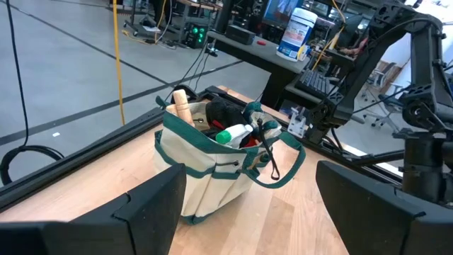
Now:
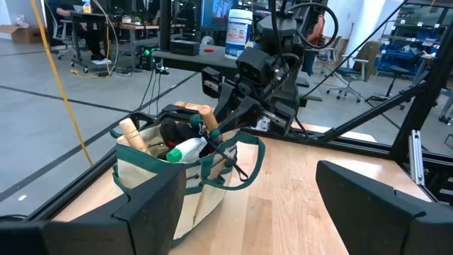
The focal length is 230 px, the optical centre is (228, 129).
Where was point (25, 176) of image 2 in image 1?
[62, 116]
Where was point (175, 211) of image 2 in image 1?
on the gripper
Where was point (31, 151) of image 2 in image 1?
[72, 95]
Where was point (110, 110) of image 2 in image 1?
[149, 77]
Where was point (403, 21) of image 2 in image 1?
out of view
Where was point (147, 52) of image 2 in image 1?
[196, 30]
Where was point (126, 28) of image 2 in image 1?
[182, 2]
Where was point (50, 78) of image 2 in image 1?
[103, 33]
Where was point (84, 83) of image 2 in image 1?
[131, 45]
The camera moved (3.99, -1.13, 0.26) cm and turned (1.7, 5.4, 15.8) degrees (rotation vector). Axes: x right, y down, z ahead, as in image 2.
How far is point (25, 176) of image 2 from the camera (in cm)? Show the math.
Same point in image 1: (62, 116)
Lens distortion: small
Without the rotation = (62, 116) rotated by (-1.7, -5.4, -15.8) degrees = (30, 174)
Disparity in x = 30 - 25 = 5 px, too small to triangulate
Estimated depth ≈ 161.6 cm
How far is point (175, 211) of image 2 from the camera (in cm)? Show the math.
Same point in image 1: it moves with the camera, so can't triangulate
Estimated depth ≈ 9.1 cm
